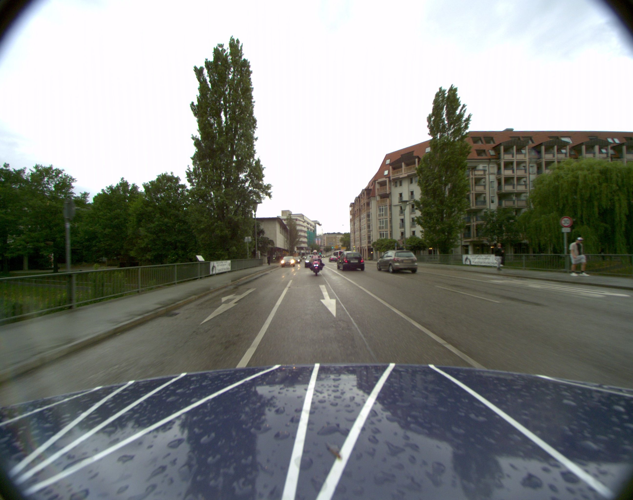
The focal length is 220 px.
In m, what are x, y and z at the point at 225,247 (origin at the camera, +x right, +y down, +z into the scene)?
(-12.07, -0.62, 29.07)

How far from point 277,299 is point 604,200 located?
40.9m

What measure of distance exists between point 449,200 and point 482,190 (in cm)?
1504

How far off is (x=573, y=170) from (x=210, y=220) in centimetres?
4773

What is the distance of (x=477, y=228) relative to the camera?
143 feet

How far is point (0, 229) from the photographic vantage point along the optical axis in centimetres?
2701

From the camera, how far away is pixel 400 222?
4758 centimetres

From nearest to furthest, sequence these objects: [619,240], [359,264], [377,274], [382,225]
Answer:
[377,274], [359,264], [619,240], [382,225]

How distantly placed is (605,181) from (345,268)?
36.0 m

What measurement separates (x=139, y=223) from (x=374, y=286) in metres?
31.6

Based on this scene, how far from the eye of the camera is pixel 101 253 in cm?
2798

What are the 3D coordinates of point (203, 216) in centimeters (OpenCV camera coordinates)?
(-1403, -445, 2726)

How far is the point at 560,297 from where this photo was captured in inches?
278

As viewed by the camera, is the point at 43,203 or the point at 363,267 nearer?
the point at 363,267

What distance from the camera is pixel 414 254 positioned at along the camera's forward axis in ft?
48.4

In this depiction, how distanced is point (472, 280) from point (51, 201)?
159 ft

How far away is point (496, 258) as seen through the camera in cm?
1470

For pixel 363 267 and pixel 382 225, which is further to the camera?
pixel 382 225

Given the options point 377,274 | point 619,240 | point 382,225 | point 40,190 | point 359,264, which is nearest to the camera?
point 377,274

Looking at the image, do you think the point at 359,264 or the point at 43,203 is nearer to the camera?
the point at 359,264

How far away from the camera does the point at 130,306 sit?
6.98 meters

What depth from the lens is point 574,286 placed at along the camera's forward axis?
359 inches

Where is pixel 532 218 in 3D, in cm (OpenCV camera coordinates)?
(3111, -484, 3214)
